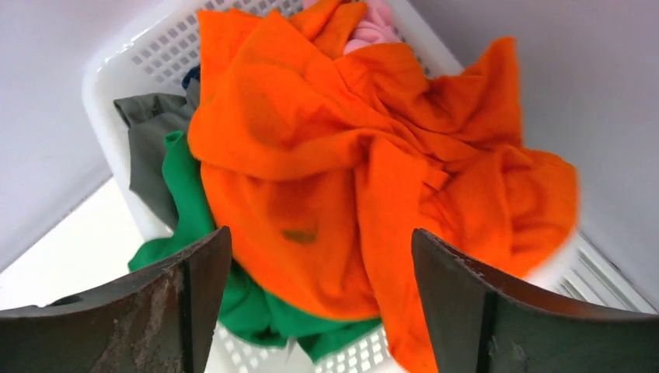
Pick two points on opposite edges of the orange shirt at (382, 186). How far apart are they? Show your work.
Actual span: about 23.4 cm
Edge pixels: (201, 171), (579, 203)
Apparent span = sqrt((579 - 201)^2 + (203 - 171)^2) = 379 px
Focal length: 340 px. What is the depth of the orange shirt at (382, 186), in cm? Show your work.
Distance from the camera = focal length * actual span / apparent span = 340 * 23.4 / 379 = 21.0 cm
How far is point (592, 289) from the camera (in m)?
0.295
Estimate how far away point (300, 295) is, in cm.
21.3
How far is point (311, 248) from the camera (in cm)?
21.2
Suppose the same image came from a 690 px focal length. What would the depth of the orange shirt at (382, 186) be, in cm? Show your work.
Distance from the camera = focal length * actual span / apparent span = 690 * 23.4 / 379 = 42.6 cm
